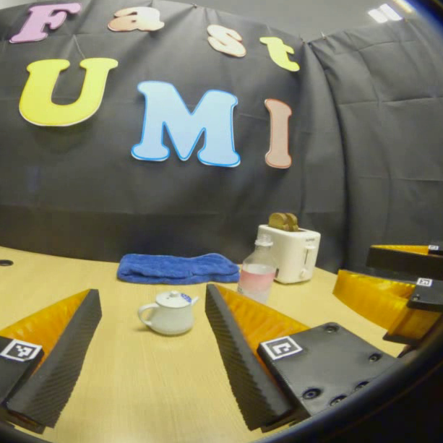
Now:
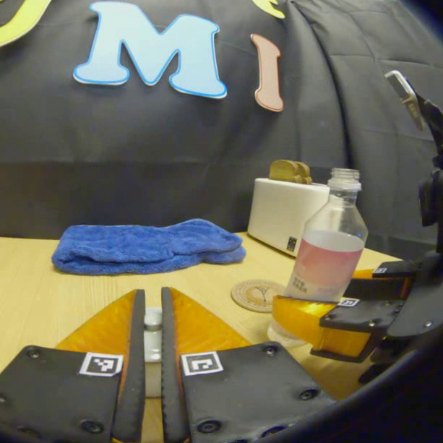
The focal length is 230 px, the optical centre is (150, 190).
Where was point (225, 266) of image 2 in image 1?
[226, 284]
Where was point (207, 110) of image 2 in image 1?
[225, 176]
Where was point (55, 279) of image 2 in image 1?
[119, 285]
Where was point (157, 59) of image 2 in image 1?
[189, 138]
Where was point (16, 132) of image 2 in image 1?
[92, 190]
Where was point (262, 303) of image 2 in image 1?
hidden
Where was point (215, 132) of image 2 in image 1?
[231, 191]
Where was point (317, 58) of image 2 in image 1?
[327, 107]
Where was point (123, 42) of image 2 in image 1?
[164, 124]
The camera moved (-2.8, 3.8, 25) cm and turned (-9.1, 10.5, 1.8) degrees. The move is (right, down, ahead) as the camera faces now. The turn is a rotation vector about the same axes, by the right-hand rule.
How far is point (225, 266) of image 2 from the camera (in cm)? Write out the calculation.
Same point in image 1: (226, 284)
Lens distortion: too large to triangulate
Depth ≈ 39.4 cm
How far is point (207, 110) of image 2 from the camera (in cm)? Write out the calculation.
Same point in image 1: (225, 176)
Lens distortion: too large to triangulate
Depth ≈ 53.8 cm
